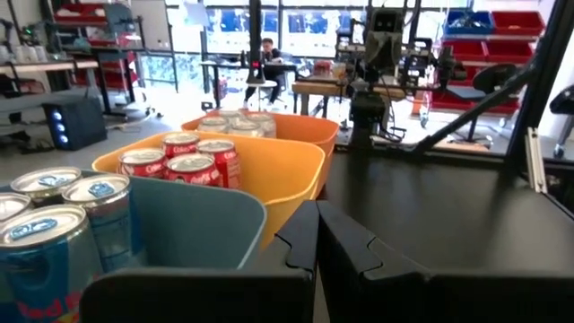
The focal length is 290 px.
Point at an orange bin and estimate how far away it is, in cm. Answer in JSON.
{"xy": [300, 128], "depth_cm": 62.9}
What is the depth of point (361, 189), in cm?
54.6
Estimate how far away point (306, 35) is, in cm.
371.0
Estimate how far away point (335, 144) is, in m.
0.740
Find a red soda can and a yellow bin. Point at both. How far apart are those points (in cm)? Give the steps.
Red soda can: pixel (216, 147), depth ≈ 40.9 cm
Yellow bin: pixel (282, 162), depth ≈ 46.0 cm
Gap across the image ≈ 9.3 cm
Depth gap = 46.0 - 40.9 = 5.1 cm
Total distance = √(gap across the image² + depth gap²) = √(9.3² + 5.1²) = 10.6 cm
